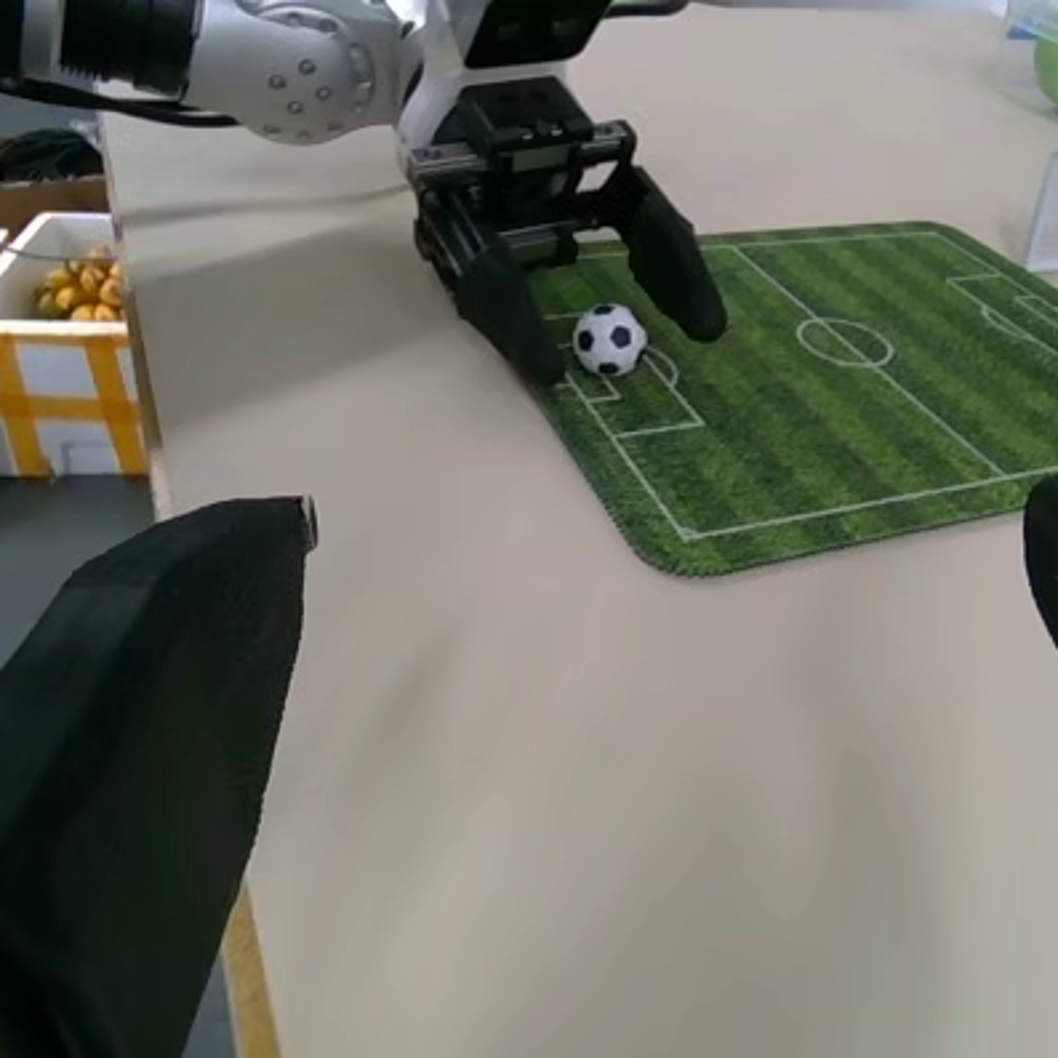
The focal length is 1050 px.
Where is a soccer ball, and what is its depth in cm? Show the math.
Position in the image: (608, 339)
Opposite edges: (584, 315), (635, 366)
Size in the image = sqrt((635 - 584)**2 + (366 - 315)**2) = 72 px
True size ~ 2.2 cm
Distance from the camera = focal length * true size / size in the image = 1050 * 2.2 / 72 = 32.1 cm
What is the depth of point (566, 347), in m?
0.345
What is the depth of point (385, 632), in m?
0.229
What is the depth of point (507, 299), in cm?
31.8
